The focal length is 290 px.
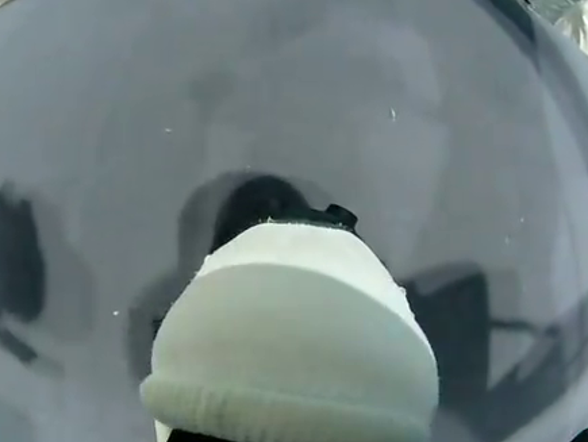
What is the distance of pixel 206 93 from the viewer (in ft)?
0.489

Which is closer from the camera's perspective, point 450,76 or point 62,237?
point 62,237

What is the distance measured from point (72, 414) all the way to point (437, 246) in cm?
27.5

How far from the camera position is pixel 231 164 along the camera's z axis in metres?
0.146

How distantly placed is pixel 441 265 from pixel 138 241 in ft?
0.559

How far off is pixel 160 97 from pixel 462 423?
29.9cm

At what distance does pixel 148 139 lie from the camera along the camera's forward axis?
0.145m

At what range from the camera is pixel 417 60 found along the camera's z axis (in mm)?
159

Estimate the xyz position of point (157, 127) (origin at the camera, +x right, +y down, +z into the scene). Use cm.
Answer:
(-7.9, -5.4, 14.6)

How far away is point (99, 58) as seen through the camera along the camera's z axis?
0.148m

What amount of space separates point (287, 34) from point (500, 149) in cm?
16.4

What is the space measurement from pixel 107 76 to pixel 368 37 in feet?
0.592

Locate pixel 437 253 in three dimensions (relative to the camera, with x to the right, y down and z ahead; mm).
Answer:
(82, 18, 148)

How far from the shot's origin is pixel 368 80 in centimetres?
15.5

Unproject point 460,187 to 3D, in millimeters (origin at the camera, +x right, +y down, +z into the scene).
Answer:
(101, -20, 152)

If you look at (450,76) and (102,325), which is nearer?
(102,325)

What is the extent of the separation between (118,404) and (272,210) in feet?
0.526

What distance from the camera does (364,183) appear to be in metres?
0.149

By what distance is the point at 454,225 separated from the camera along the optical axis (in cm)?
15.0

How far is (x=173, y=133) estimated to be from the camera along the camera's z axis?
14.6cm
